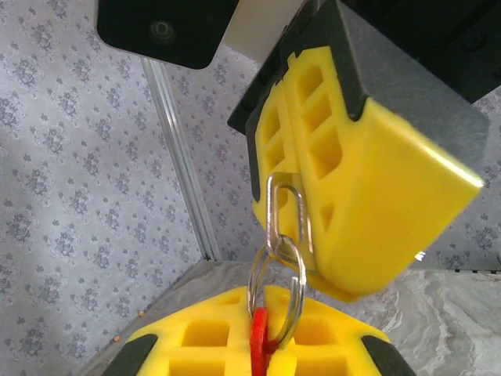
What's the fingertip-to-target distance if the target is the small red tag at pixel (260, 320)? 2.5 cm
